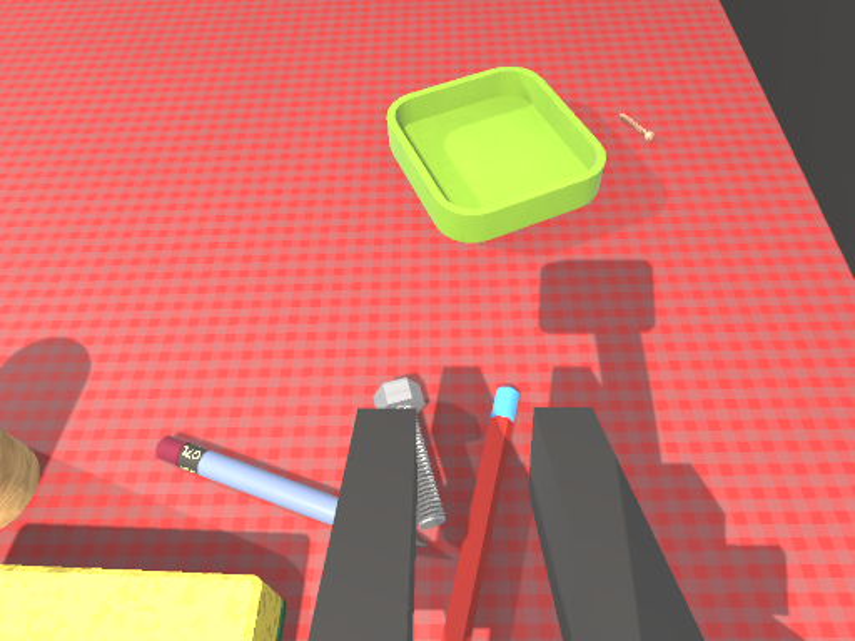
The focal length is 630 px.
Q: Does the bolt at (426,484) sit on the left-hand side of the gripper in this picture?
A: Yes.
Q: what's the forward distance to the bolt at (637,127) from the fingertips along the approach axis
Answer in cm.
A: Around 21.0 centimeters forward.
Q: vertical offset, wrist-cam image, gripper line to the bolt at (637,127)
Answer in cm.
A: Roughly 5.6 centimeters up.
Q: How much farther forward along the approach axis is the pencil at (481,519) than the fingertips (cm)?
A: Estimated 4.2 centimeters.
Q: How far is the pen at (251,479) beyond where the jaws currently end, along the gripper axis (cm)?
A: Something like 5.4 centimeters.
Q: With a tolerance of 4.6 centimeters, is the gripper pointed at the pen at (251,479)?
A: No.
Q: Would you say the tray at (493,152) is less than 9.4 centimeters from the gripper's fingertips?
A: No.
